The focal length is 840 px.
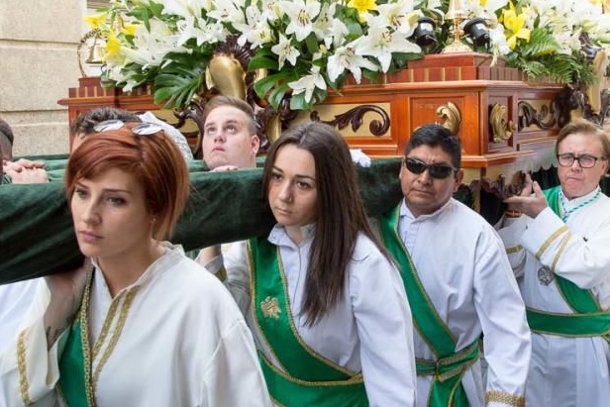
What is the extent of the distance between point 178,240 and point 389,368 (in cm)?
78

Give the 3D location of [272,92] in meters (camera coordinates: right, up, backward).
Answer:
(-0.13, 0.44, -3.30)

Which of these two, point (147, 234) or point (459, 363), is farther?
point (459, 363)

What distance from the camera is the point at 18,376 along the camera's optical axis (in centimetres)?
185

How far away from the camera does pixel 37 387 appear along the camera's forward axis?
1.83 m

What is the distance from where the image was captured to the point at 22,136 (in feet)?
21.1

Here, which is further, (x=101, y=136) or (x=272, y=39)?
(x=272, y=39)

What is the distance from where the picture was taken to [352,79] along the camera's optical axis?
3290 millimetres

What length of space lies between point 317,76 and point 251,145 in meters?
0.44

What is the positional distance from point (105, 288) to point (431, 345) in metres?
1.59

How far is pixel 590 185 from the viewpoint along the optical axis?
3820 millimetres

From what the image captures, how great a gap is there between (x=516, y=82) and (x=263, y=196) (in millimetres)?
1398

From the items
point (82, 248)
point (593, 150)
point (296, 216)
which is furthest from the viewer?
point (593, 150)

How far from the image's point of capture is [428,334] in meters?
3.10

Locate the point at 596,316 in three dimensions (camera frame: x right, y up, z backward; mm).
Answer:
(1348, -522, -3857)

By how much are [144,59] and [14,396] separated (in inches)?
81.4

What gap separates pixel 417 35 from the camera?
328cm

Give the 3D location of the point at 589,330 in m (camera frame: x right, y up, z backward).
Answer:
(1.31, -0.58, -3.84)

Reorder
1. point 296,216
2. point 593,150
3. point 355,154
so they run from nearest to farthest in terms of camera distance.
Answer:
point 296,216 < point 355,154 < point 593,150

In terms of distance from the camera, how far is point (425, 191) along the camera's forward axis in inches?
115

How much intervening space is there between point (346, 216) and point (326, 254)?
129 millimetres

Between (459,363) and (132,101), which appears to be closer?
(459,363)

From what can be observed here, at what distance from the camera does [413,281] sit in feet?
10.1
